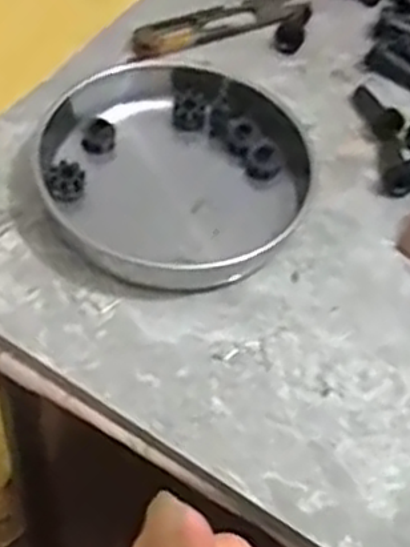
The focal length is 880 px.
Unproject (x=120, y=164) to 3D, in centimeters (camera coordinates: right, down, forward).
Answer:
(-4.7, -6.0, 49.8)

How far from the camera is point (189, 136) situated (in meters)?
0.522

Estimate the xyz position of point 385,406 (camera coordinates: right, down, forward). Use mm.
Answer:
(85, 63, 411)

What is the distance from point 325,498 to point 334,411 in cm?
4.5

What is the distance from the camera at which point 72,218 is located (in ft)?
1.521

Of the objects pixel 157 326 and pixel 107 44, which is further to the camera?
pixel 107 44

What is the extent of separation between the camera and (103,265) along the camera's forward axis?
0.445 meters

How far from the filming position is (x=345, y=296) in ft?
1.474

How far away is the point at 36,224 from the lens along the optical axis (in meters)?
0.460

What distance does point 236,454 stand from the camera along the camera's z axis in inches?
15.34

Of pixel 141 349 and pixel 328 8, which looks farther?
pixel 328 8

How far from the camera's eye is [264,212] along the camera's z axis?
0.485m

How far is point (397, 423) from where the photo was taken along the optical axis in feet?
1.333

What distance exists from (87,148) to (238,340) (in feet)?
0.482

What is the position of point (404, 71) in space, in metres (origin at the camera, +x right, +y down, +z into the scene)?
(0.119, -0.120, 0.548)

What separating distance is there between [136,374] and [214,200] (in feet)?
0.399

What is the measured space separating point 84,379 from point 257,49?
0.253 metres

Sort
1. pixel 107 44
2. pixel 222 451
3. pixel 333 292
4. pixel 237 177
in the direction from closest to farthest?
pixel 222 451 → pixel 333 292 → pixel 237 177 → pixel 107 44

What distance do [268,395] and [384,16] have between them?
0.961ft

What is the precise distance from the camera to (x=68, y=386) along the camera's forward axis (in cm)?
40.6

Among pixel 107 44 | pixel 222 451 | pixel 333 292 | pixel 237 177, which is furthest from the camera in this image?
pixel 107 44

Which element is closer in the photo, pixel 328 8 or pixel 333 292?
pixel 333 292

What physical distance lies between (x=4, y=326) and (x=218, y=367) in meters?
0.104
